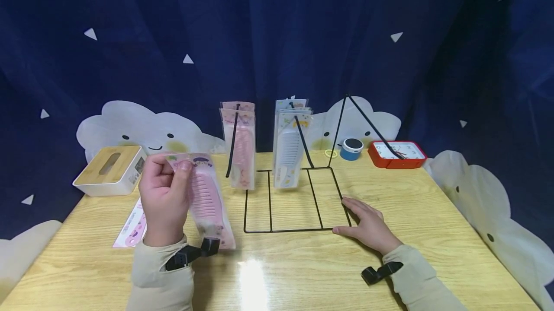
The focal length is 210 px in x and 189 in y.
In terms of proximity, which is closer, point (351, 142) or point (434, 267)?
point (434, 267)

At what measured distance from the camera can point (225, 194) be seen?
0.563m

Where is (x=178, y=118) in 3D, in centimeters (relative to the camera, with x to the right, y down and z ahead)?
(-27.0, -11.4, 58.0)

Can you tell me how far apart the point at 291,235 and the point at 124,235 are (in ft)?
1.256

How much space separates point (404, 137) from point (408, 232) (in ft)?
1.164

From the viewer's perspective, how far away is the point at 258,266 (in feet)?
1.411

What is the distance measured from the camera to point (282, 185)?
1.769 feet

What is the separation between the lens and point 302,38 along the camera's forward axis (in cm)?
43.5

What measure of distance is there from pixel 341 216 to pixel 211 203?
33.2 cm

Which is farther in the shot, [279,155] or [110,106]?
[110,106]

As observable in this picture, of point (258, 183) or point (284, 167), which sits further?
point (258, 183)

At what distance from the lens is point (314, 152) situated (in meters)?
0.700

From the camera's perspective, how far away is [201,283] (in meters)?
0.409

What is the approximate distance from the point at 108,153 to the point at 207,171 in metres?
0.501

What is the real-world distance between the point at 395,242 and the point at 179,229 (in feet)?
1.316

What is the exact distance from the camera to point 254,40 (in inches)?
16.59

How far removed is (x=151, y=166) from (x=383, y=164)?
613mm

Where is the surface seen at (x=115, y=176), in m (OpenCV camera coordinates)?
(-0.410, 0.061, 0.535)

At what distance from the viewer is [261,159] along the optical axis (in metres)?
0.663

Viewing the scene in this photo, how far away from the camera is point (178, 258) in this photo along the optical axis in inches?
11.52

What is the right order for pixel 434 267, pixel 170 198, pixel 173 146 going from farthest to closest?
pixel 173 146, pixel 434 267, pixel 170 198

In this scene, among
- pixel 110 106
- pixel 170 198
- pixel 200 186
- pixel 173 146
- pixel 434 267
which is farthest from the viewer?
pixel 173 146

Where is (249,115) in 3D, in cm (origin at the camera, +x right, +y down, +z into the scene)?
(-4.6, -8.2, 38.8)
